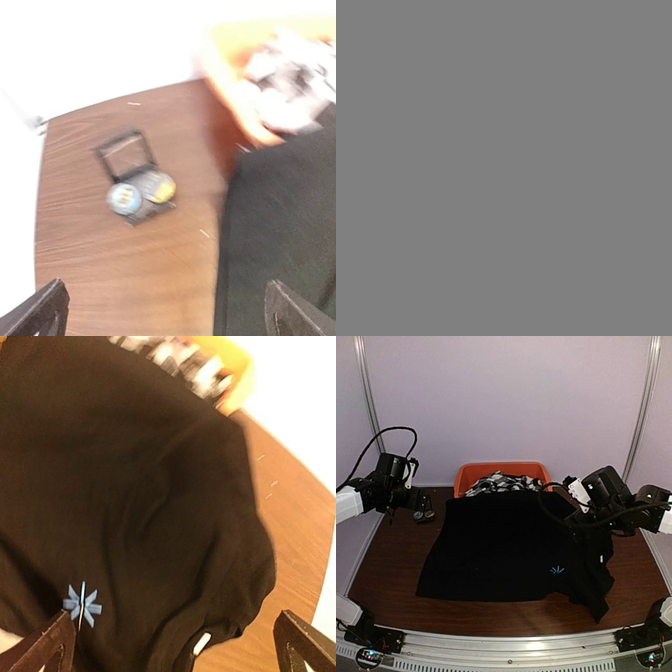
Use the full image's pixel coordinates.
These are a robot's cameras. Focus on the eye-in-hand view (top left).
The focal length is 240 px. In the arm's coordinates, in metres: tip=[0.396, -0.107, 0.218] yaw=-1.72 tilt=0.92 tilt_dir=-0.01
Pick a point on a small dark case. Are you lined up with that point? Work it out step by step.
Small dark case: pixel (126, 155)
Where the gripper would land if lowered straight down: (195, 291)
Error right in the image ≈ -0.088 m
Error up in the image ≈ 0.180 m
Image right, in the arm's axes = (cos(yaw), sin(yaw)) = (cos(-1.72), sin(-1.72)) = (-0.149, -0.989)
Image up, in the arm's axes = (-sin(yaw), cos(yaw)) = (0.989, -0.149)
Move = error right × image right + error up × image up = -0.088 × (-0.149, -0.989) + 0.180 × (0.989, -0.149) = (0.191, 0.060) m
Target = tip + move = (0.396, -0.107) + (0.191, 0.060) = (0.587, -0.047) m
Distance to move = √(0.191² + 0.060²) = 0.200 m
Lined up (within 0.02 m)? 0.200 ≥ 0.02, so no
